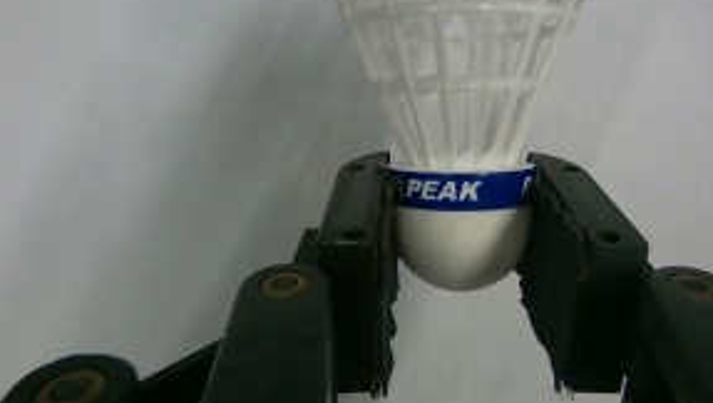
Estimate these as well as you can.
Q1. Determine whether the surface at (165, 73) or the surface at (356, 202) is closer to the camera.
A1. the surface at (356, 202)

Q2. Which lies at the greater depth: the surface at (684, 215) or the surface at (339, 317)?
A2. I'd go with the surface at (684, 215).

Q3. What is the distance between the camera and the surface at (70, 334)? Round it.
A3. Roughly 17 centimeters from the viewpoint.

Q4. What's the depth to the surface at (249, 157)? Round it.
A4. I'd say 17 centimeters.

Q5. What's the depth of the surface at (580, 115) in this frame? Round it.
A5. Around 16 centimeters.

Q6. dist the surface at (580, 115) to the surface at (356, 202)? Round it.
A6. 11 centimeters or so.

